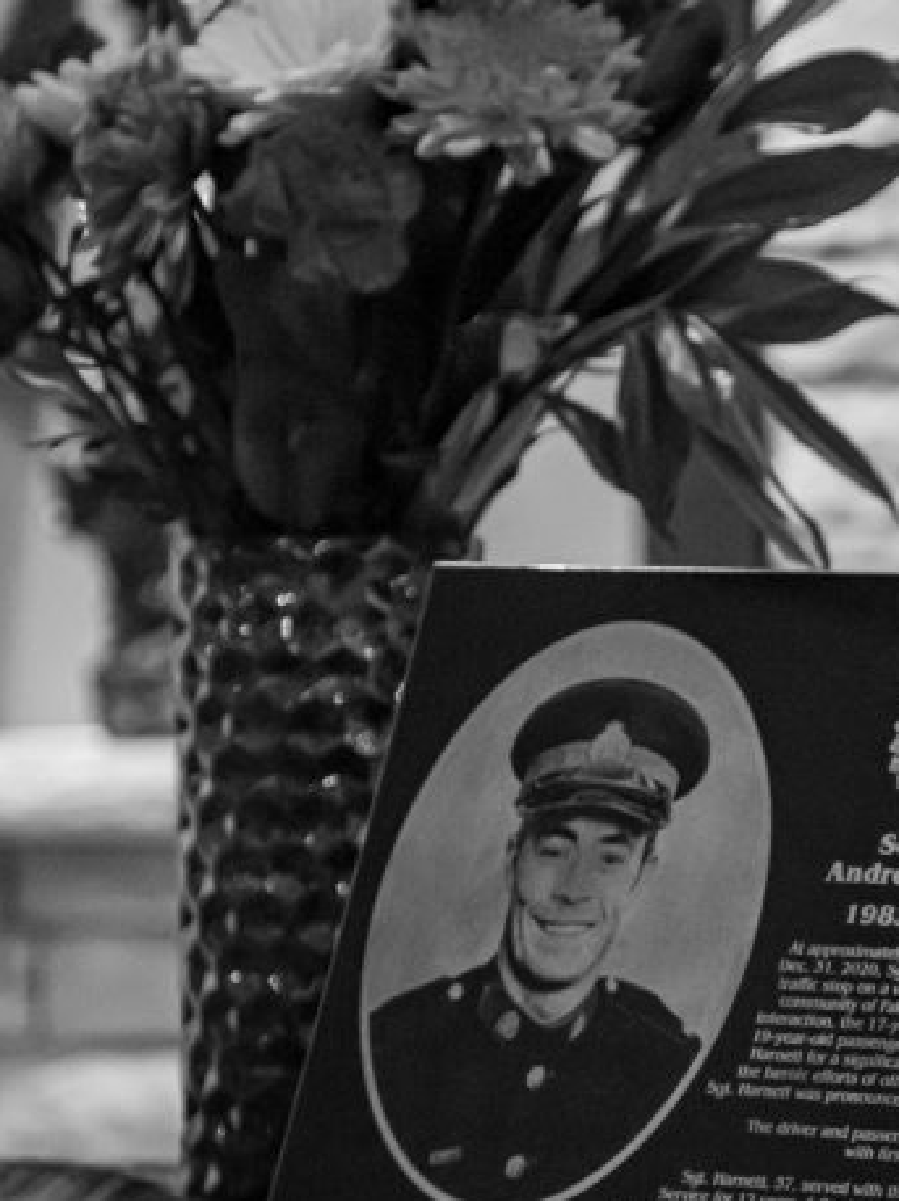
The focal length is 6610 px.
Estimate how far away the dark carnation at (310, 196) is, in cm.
186.5
